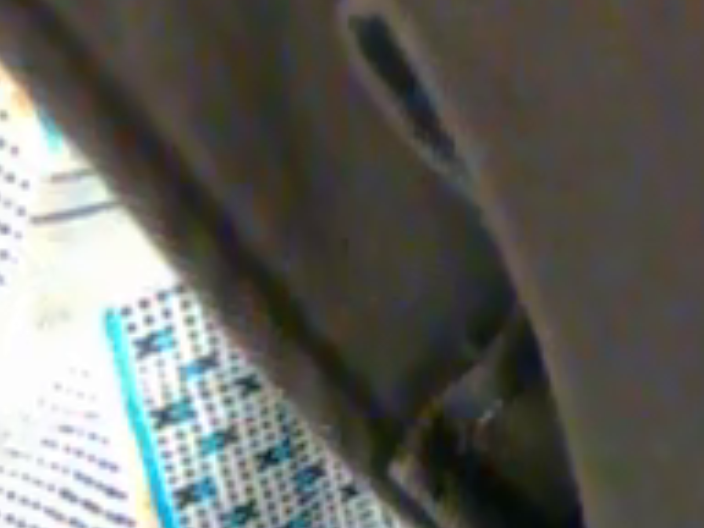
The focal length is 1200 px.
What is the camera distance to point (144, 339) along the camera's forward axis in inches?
4.59

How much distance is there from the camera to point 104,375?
0.118 m

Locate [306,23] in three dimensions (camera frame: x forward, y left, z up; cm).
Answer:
(10.4, 0.4, 2.1)

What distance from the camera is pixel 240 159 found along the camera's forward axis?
10.4cm

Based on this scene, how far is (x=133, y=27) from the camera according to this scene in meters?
0.101

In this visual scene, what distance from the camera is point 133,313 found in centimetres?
11.6

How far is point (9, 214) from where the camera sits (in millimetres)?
112

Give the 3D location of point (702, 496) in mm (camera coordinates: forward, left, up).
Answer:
(82, -24, -16)

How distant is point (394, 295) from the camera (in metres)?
0.107

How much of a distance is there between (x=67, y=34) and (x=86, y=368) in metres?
0.033

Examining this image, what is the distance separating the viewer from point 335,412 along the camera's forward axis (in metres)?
0.107

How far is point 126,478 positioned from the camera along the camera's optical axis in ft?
0.403

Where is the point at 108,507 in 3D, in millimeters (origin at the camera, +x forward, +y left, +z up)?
(125, 22, -23)
